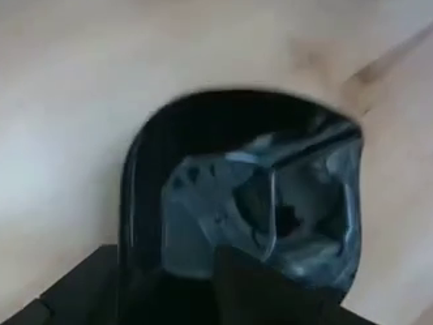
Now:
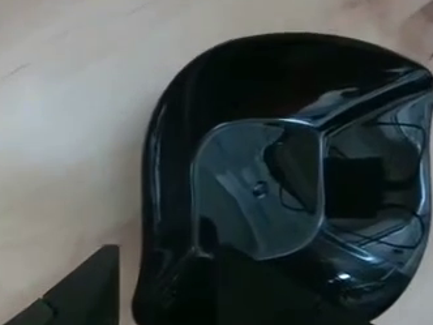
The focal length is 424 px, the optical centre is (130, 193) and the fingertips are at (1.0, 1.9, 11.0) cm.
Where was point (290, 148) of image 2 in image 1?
[244, 181]
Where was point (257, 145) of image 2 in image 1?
[217, 177]
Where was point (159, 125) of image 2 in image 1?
[134, 156]
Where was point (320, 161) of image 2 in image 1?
[272, 191]
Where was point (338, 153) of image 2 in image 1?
[284, 186]
